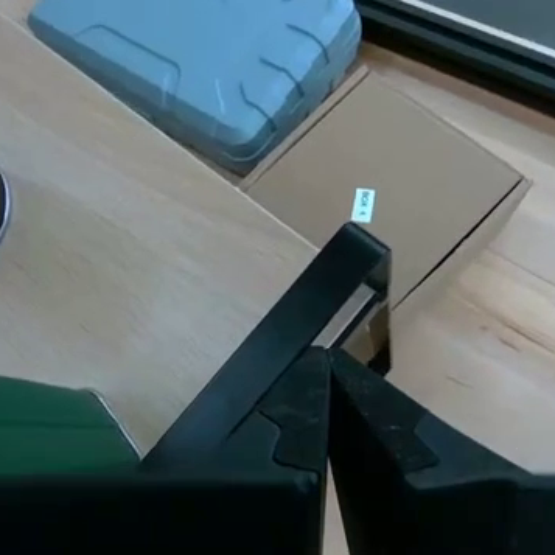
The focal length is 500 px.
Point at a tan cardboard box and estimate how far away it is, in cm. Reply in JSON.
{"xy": [412, 185], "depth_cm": 24.2}
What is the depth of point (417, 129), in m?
0.251
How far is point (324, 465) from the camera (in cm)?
6.1
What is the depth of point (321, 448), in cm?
6.4
